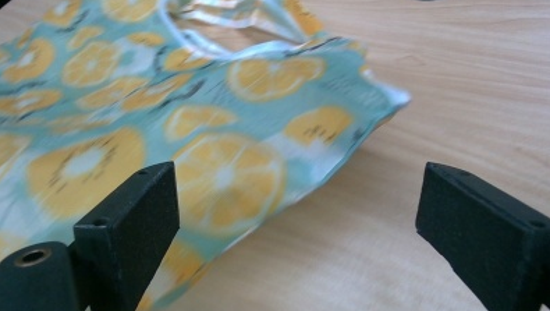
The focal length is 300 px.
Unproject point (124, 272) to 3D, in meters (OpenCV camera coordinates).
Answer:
(-0.033, 0.026, 0.066)

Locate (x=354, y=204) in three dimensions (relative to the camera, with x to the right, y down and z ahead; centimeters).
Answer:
(4.9, 3.0, 18.7)

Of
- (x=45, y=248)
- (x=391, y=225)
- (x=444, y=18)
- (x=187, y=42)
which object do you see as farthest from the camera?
(x=187, y=42)

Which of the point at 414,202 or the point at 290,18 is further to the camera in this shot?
the point at 290,18

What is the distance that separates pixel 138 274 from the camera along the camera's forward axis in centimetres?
7.2

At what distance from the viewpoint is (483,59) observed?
0.727 ft

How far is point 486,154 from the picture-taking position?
18.6 centimetres

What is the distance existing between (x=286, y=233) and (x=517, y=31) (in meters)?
0.228

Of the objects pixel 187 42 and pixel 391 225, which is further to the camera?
pixel 187 42

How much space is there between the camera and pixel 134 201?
71 mm

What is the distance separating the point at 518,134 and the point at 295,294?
0.550 feet

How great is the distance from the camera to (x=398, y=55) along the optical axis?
240mm

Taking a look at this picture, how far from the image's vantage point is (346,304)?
0.161 metres

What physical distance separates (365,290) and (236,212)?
0.082m

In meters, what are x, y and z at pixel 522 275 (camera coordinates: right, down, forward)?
(0.051, 0.025, 0.062)

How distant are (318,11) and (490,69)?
152mm

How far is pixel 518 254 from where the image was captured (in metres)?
0.062

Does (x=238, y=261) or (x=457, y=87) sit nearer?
(x=238, y=261)

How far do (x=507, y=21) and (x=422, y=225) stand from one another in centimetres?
23.1

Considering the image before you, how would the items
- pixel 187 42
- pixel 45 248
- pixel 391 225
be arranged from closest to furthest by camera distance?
1. pixel 45 248
2. pixel 391 225
3. pixel 187 42

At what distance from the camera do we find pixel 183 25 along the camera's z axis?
0.307m

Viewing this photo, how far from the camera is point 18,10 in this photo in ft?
1.383

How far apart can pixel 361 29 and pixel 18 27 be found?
0.440m
